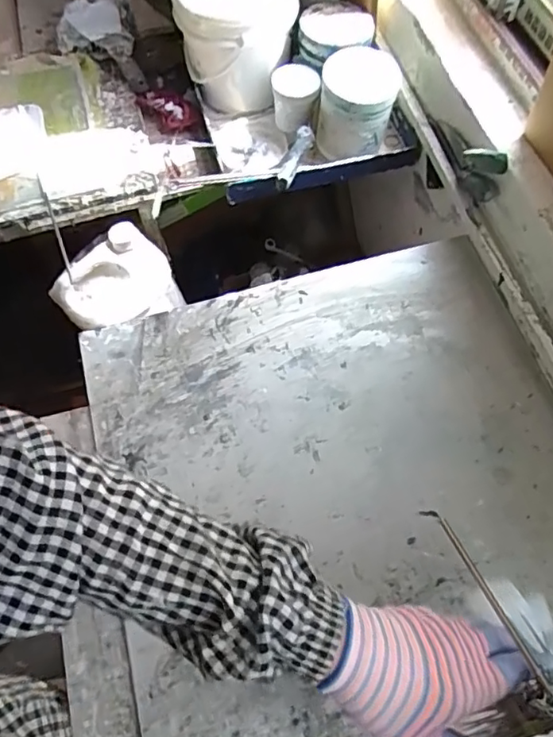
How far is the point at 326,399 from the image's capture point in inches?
29.76

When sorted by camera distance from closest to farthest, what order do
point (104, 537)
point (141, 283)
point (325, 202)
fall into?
point (104, 537), point (141, 283), point (325, 202)

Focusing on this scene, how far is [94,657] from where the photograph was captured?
0.645 m

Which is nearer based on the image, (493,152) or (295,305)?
(493,152)

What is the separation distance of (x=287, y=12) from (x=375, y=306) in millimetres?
473

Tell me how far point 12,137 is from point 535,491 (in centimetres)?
95.5

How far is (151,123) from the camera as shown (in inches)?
39.15

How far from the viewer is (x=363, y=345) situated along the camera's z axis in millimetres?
788

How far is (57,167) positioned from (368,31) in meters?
0.537

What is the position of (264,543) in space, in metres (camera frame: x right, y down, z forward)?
(-0.008, 0.109, 0.357)

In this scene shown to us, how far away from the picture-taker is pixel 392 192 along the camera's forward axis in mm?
1433

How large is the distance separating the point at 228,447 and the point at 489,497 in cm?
32.7

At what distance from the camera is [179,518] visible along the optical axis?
35.0 centimetres

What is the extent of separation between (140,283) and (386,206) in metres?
0.753

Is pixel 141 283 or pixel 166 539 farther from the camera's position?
pixel 141 283

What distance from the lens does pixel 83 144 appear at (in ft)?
3.145

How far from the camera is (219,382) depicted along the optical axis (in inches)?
30.53

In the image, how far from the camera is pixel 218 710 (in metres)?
0.611

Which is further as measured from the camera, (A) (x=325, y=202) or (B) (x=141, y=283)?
(A) (x=325, y=202)

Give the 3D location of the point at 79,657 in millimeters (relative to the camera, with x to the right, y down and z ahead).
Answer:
(-223, 327, 646)

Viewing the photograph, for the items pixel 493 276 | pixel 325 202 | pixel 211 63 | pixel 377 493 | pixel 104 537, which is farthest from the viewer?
pixel 325 202

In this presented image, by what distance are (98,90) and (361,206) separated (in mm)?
720

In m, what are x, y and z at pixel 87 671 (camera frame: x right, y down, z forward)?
(-0.211, 0.339, 0.640)
